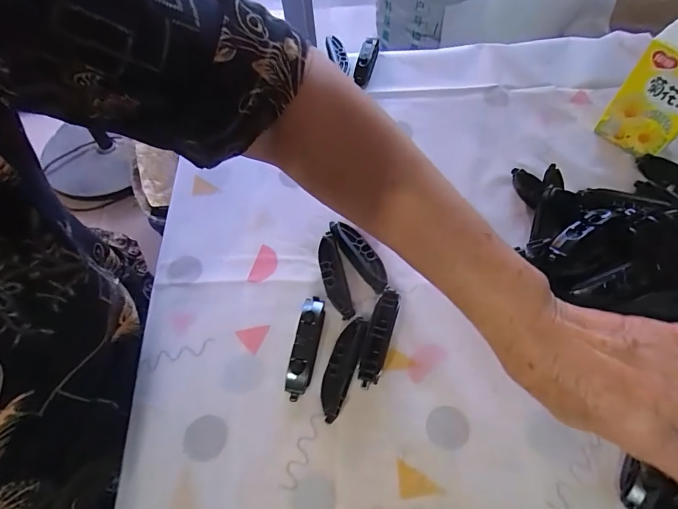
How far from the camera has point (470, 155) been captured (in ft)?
1.37

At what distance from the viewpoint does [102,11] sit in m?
0.19

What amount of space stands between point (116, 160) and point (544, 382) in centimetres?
124.0

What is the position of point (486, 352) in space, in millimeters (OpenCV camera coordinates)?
(119, 79, 322)

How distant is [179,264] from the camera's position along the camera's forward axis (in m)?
0.38

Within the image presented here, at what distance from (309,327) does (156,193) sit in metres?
0.53

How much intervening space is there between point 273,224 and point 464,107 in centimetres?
25.0

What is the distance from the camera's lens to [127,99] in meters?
0.21

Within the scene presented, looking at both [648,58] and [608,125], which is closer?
[648,58]

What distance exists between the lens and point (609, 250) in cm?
31.6

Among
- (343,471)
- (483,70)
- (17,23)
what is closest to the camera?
(17,23)

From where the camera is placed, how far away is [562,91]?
0.44 metres

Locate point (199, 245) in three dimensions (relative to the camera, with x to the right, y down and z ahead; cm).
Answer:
(-12.8, -0.8, 38.3)

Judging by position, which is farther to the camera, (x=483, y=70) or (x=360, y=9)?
(x=360, y=9)

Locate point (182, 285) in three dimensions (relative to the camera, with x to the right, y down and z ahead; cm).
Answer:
(-13.7, 2.8, 36.5)

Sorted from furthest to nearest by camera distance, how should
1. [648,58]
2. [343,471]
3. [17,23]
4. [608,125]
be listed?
[608,125]
[648,58]
[343,471]
[17,23]

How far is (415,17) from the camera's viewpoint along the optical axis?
859 mm

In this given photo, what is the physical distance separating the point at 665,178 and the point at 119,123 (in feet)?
1.53

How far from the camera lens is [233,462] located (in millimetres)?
299

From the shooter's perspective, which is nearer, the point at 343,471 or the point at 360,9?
the point at 343,471

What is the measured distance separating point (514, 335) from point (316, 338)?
0.488 feet

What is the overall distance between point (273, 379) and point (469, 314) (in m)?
0.16

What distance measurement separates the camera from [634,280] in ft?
0.97
